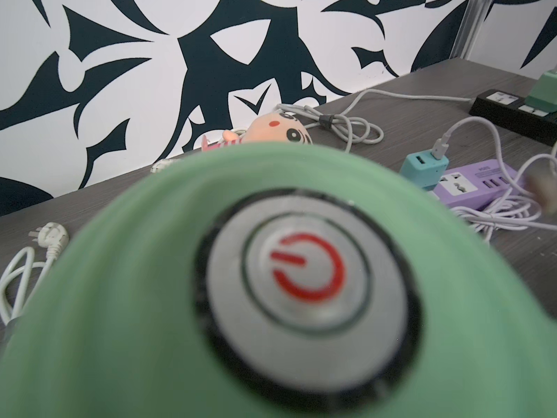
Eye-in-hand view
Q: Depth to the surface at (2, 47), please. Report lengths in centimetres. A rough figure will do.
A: Approximately 30 centimetres.
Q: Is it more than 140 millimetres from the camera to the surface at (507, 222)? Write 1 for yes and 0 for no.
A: 1
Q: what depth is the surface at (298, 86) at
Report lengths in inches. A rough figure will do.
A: Approximately 21 inches.
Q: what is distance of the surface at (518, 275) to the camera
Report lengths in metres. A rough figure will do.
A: Approximately 0.26 metres.
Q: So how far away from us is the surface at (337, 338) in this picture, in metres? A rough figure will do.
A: Approximately 0.09 metres.
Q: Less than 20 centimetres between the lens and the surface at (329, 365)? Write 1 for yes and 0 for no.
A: 1
